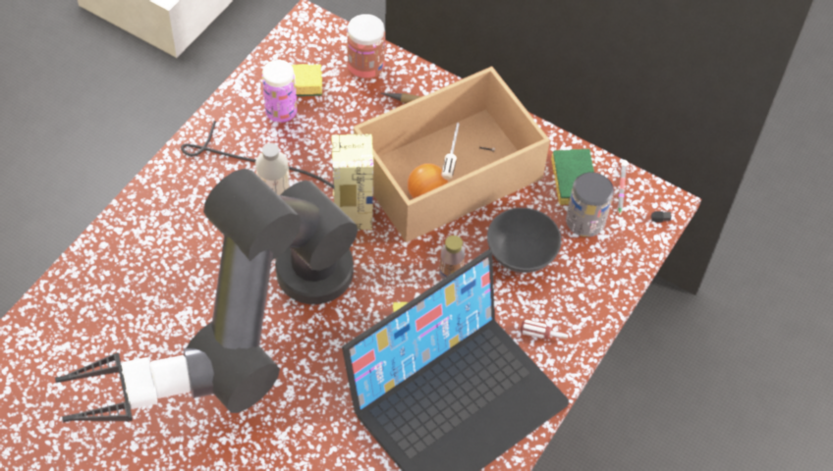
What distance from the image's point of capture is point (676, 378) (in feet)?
10.83

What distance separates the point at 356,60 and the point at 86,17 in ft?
4.85

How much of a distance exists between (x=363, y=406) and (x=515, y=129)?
0.64 meters

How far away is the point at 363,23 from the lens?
264.6cm

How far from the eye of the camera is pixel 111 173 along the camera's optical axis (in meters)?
3.58

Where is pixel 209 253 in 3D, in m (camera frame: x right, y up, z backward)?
(-0.375, -0.033, -2.480)

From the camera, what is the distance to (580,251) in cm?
251.0

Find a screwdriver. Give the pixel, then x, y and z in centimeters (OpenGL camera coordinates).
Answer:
(450, 160), at (6.2, 13.8, -250.7)

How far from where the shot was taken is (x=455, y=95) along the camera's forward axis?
258.7 centimetres

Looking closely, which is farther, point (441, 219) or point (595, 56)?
point (595, 56)

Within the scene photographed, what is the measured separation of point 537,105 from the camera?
323.0 centimetres

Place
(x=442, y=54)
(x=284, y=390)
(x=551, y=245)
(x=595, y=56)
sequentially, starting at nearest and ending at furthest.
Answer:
(x=284, y=390), (x=551, y=245), (x=595, y=56), (x=442, y=54)

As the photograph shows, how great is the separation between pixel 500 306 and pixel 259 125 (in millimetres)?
603

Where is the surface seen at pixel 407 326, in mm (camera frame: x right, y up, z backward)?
(-15, -149, -2237)

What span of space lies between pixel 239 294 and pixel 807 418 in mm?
1676

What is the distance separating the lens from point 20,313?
2.40m

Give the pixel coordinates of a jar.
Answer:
(365, 46)

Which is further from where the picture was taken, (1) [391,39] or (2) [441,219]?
(1) [391,39]

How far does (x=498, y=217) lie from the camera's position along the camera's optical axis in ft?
8.16
